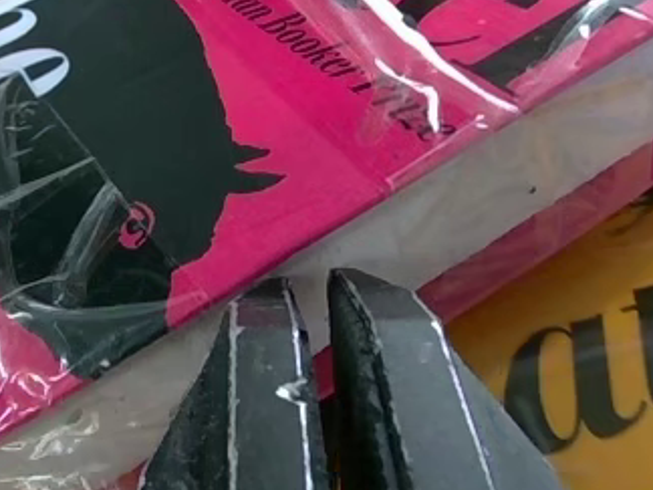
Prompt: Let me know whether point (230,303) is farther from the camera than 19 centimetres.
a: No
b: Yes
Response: a: No

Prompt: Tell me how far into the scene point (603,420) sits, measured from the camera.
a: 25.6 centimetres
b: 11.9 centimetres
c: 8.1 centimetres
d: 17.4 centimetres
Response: b: 11.9 centimetres

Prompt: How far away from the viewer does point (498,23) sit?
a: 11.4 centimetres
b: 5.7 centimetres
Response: a: 11.4 centimetres

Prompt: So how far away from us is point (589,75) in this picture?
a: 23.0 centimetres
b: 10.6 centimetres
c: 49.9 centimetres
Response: b: 10.6 centimetres

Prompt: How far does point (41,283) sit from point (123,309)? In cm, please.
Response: 1.4 centimetres

